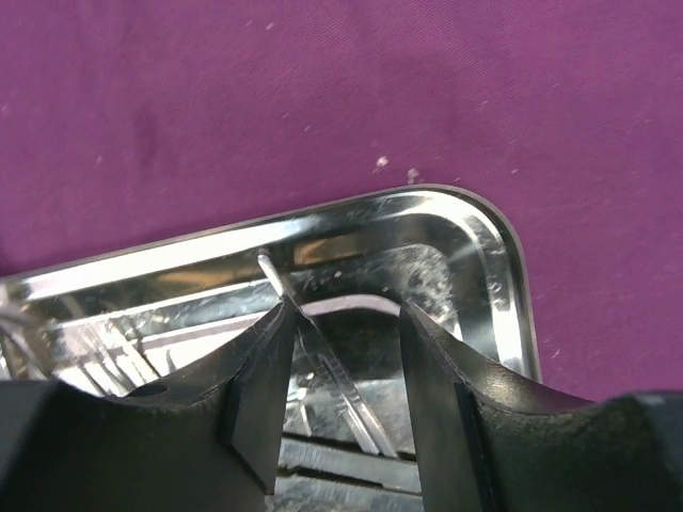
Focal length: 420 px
point-to-point distance the spot at (31, 350)–the spot at (116, 111) (m): 0.094
point-to-point distance the spot at (307, 118)–the spot at (244, 86) (m): 0.023
point-to-point distance the spot at (471, 25)–the spot at (418, 291) (m): 0.089
the spot at (116, 111) z distance from camera (m): 0.138
lens-to-spot at (418, 291) distance (m): 0.150
distance camera to the spot at (244, 86) (m): 0.137
camera depth of the spot at (31, 350) (m): 0.154
the spot at (632, 175) camera distance (m): 0.143
